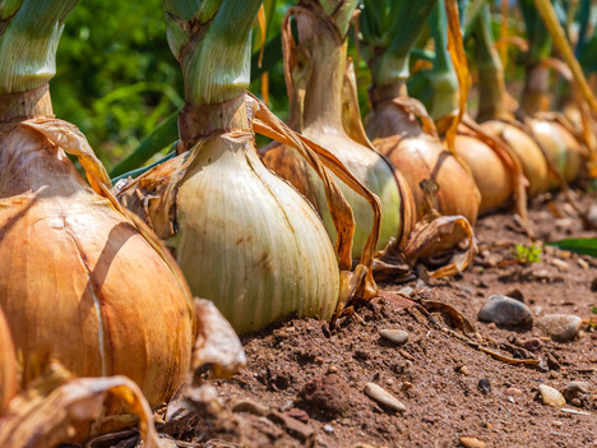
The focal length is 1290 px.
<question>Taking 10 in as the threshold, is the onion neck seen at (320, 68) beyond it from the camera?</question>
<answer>yes</answer>
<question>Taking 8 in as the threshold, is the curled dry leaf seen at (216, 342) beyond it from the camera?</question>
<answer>yes</answer>
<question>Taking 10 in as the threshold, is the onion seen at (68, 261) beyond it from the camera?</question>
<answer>yes</answer>
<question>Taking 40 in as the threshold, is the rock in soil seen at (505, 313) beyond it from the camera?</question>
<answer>no</answer>
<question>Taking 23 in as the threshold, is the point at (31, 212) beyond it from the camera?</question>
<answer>no</answer>
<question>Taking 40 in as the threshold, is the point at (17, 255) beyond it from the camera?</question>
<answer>no</answer>
